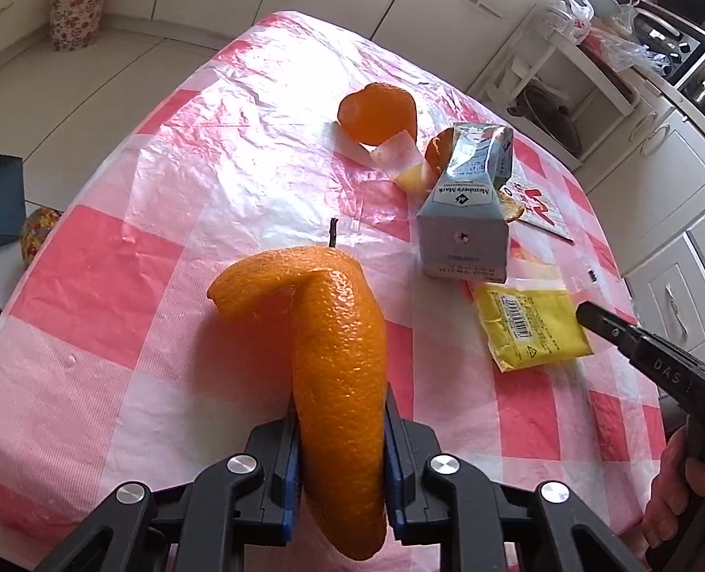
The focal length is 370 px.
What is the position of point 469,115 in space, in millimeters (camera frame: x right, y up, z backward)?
(140, 202, -390)

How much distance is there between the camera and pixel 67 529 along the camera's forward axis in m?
0.069

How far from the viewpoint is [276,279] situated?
0.354 ft

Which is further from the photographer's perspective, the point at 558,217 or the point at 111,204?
the point at 558,217

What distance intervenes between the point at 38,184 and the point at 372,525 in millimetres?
838

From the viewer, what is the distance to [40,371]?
0.086m

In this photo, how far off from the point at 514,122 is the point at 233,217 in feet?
3.284

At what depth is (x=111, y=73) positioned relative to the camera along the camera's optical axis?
2.546ft

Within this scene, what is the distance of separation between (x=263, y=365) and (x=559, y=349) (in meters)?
0.183

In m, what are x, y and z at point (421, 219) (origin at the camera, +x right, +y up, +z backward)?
(0.034, 0.033, -0.177)

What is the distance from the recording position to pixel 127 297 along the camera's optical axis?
0.116m

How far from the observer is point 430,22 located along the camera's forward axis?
0.902 m

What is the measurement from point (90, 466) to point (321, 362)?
7.9 centimetres

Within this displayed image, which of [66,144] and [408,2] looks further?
[408,2]

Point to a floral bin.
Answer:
(78, 11)

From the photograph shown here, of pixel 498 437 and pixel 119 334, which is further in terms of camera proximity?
pixel 498 437

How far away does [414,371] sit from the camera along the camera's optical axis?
161mm

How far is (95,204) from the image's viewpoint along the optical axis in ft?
0.415
